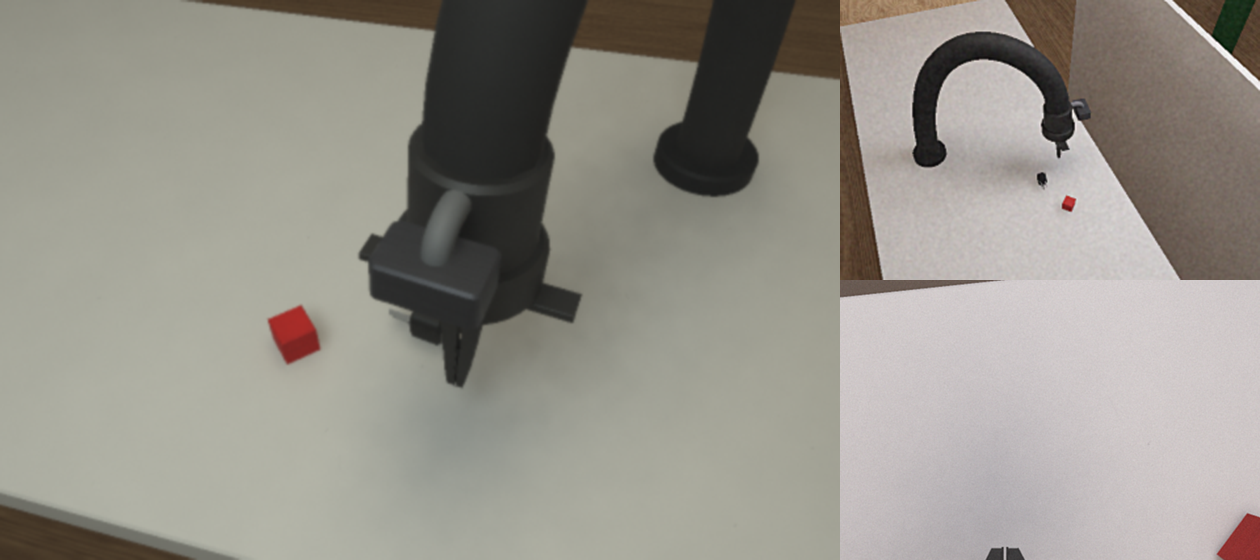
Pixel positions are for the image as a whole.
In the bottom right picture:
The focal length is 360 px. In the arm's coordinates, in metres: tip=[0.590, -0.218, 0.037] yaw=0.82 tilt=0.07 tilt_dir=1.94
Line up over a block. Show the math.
Block: pixel (1257, 553)
Where the gripper would land: (1002, 529)
Offset right in the picture ≈ 0.119 m
Offset up in the picture ≈ -0.008 m
Picture right, in the arm's axes = (cos(yaw), sin(yaw)) = (cos(0.82), sin(0.82)) = (0.682, 0.731)
Picture up, in the arm's axes = (-sin(yaw), cos(yaw)) = (-0.731, 0.682)
Move = offset right × picture right + offset up × picture up = 0.119 × (0.682, 0.731) + (-0.008) × (-0.731, 0.682) = (0.087, 0.082) m
New position = tip + move = (0.590, -0.218) + (0.087, 0.082) = (0.677, -0.136) m
Length of the move = √(0.087² + 0.082²) = 0.120 m
Already lined up (within 0.02 m)? 0.120 ≥ 0.02, so no
